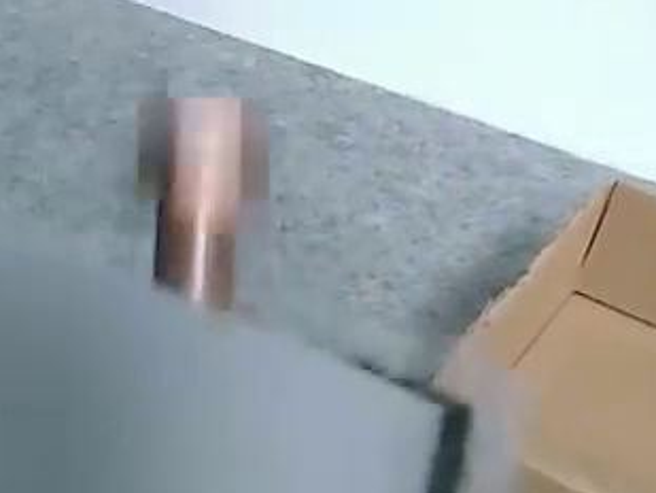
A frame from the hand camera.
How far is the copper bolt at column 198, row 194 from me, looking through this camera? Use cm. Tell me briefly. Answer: Looking through the camera, the copper bolt at column 198, row 194 is about 10.7 centimeters away.
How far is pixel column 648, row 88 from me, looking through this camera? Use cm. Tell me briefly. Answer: Looking through the camera, pixel column 648, row 88 is about 46.4 centimeters away.
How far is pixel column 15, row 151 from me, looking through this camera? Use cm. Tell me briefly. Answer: Looking through the camera, pixel column 15, row 151 is about 41.8 centimeters away.
